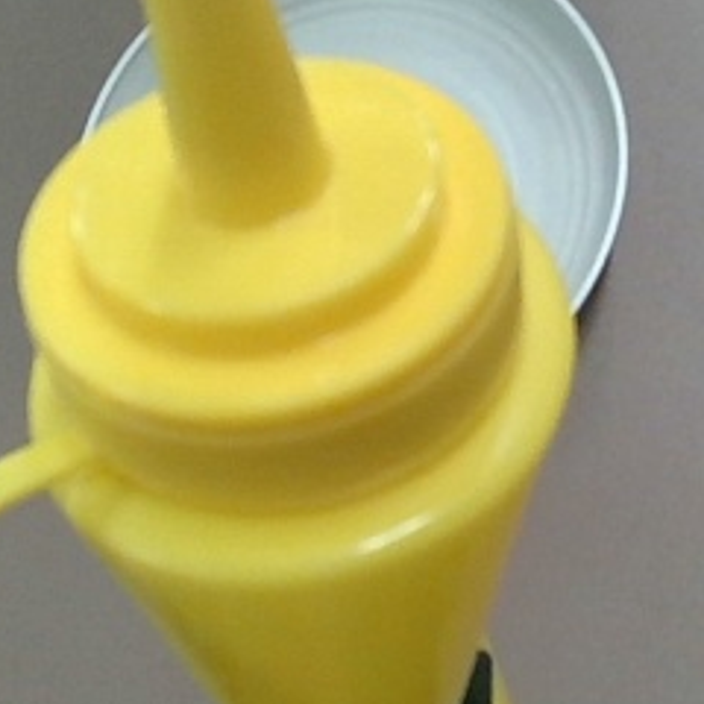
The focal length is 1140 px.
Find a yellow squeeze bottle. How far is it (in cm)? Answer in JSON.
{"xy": [303, 318], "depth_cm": 7.9}
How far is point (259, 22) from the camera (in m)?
0.08
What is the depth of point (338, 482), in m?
0.08
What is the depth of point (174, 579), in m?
0.09
